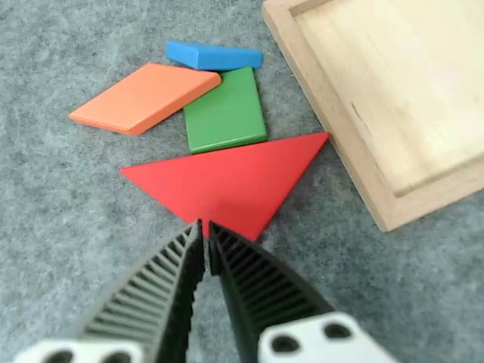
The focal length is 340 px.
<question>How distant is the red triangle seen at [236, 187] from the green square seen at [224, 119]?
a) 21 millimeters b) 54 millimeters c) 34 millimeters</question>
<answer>c</answer>
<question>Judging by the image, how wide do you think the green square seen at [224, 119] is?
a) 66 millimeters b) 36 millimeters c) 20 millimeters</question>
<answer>b</answer>
